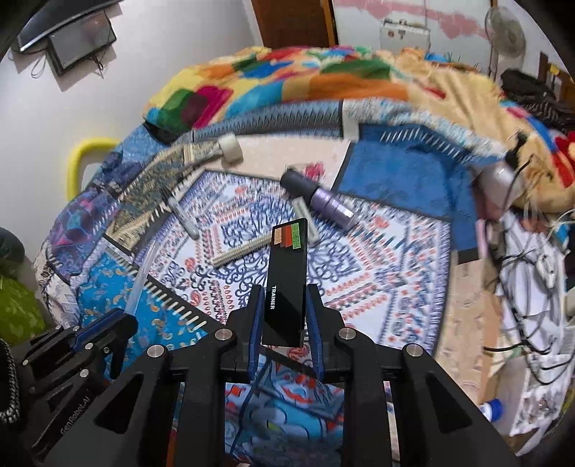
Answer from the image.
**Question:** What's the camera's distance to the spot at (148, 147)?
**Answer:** approx. 58.6 cm

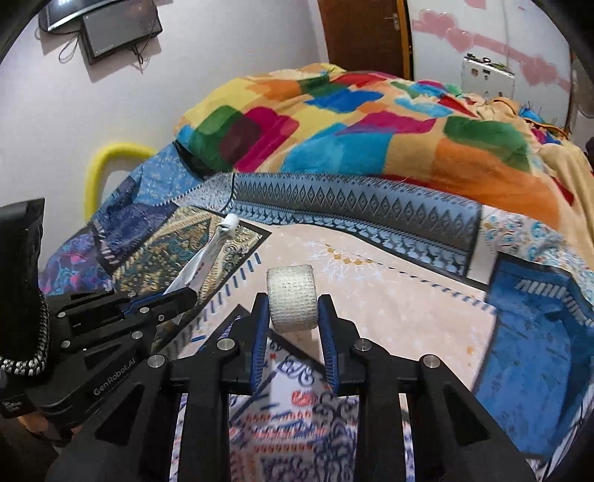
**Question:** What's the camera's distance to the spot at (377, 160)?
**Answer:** approx. 23.2 cm

